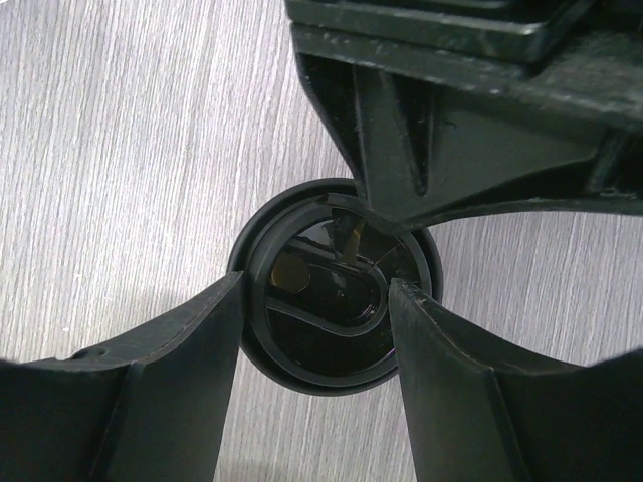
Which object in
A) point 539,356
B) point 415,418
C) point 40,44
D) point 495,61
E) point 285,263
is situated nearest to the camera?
point 495,61

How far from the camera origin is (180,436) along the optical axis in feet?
0.27

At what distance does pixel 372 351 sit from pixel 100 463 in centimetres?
10.7

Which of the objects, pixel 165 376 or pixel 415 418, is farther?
pixel 415 418

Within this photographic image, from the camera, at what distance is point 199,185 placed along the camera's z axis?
0.25m

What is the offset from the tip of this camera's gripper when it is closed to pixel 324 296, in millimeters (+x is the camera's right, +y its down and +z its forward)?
(3, 4, 2)

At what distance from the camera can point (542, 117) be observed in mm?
71

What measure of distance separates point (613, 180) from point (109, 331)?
0.871 ft

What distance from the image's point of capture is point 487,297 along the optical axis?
26.2cm

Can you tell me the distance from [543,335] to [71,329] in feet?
1.01

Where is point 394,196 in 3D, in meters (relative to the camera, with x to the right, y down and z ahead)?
(0.021, -0.013, 0.118)

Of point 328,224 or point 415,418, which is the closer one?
point 415,418

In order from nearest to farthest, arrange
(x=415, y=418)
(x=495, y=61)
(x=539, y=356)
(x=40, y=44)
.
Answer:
(x=495, y=61) < (x=539, y=356) < (x=415, y=418) < (x=40, y=44)

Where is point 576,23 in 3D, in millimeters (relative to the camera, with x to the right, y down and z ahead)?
(40, -34, 61)

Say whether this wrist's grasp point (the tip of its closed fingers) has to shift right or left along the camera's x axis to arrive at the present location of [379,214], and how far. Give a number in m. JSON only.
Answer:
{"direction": "right", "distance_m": 0.021}

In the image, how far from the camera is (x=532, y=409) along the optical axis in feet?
0.17

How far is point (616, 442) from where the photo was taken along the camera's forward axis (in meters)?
0.04

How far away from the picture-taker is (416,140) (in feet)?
0.30

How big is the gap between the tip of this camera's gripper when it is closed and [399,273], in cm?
3.4

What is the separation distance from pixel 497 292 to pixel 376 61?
23.1 cm

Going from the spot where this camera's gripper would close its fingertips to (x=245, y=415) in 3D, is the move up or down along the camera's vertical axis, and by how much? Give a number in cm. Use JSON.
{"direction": "down", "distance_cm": 9.5}

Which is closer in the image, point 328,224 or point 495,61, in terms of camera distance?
point 495,61

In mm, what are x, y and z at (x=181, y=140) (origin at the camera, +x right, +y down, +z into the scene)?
(-88, -63, 244)

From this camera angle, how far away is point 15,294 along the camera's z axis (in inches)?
9.45

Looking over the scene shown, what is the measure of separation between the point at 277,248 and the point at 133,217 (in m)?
0.14

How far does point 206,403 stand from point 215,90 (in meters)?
0.20

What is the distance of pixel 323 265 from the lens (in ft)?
0.50
